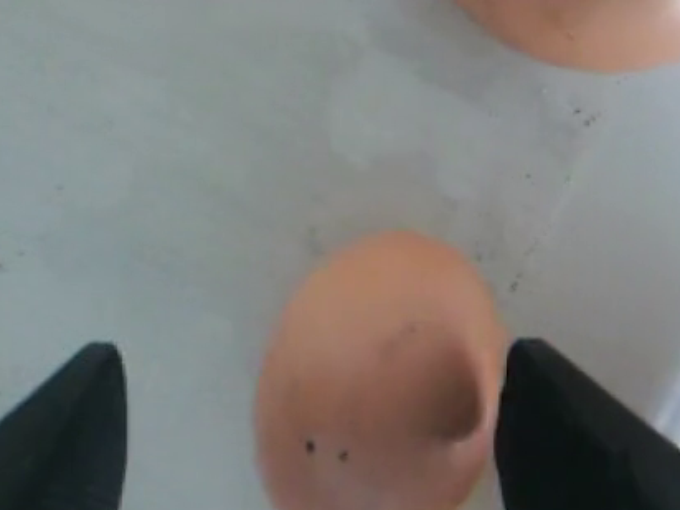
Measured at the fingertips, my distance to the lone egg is 9mm.
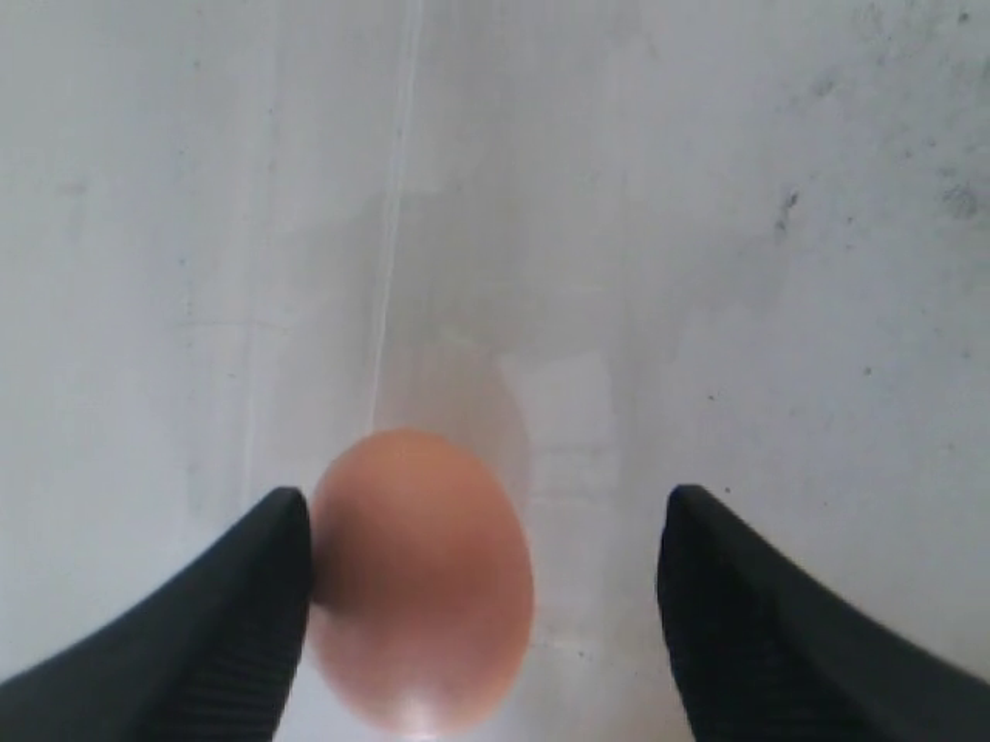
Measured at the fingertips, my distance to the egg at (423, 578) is 12mm.
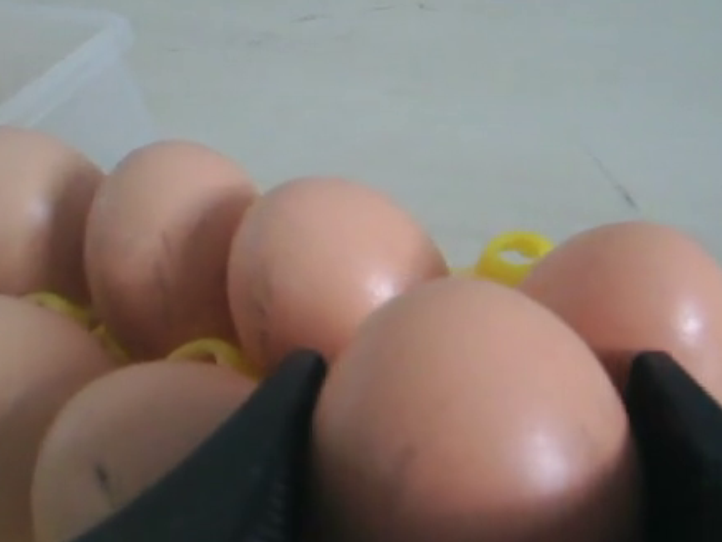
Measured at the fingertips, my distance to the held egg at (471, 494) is 37mm.
